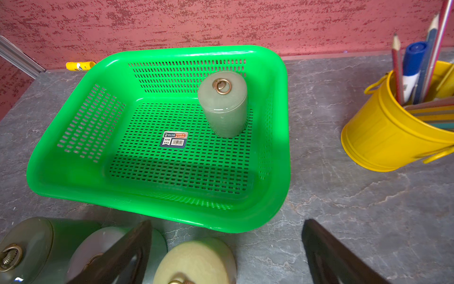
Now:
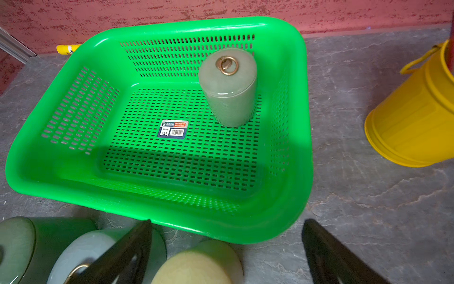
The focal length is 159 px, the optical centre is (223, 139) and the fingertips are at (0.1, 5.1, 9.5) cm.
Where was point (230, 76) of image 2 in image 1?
[225, 95]
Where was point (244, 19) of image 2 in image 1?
[237, 47]
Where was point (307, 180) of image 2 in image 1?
[286, 181]
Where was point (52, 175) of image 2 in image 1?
[66, 180]
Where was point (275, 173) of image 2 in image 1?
[263, 177]
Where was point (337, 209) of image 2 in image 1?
[317, 209]
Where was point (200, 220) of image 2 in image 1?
[199, 214]
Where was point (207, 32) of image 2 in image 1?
[206, 57]
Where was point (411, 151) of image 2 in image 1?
[377, 158]
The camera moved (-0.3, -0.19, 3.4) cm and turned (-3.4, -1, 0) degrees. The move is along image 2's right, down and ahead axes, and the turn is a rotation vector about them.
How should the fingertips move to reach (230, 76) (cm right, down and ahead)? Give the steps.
In image 1: (225, 95)
Lens distortion: small
Without the rotation = (225, 95) rotated by (3.4, 1, 0) degrees = (228, 85)
Parallax in y = 85 - 76 = 9 px, too small to triangulate
Depth ≈ 19.7 cm
Right of the camera ≈ 0.9 cm
Down from the camera ≈ -7.2 cm
From the fingertips = (right, down, depth) - fingertips = (0.9, -7.2, 19.7) - (0.1, 5.1, 9.5) = (0.8, -12.3, 10.2) cm
Would the fingertips close on that exact spot? no
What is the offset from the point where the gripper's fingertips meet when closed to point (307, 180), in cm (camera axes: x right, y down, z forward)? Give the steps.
In image 1: (286, 181)
Lens distortion: small
Without the rotation = (286, 181) rotated by (3.4, 1, 0) degrees = (288, 171)
Parallax in x = 288 - 307 = -19 px
Pixels from centre = 288 - 223 = 65 px
Depth = (focal length * move right - pixels from centre * move ahead) / parallax = (159 * (-0.3) - 65 * 3.4) / (-19) = (-47.7 - 221) / (-19) = -268.7 / (-19) = 14.1 cm
Right of the camera ≈ 7.4 cm
Down from the camera ≈ 3.4 cm
From the fingertips = (right, down, depth) - fingertips = (7.4, 3.4, 14.1) - (0.1, 5.1, 9.5) = (7.3, -1.7, 4.6) cm
Would the fingertips close on that exact spot? no
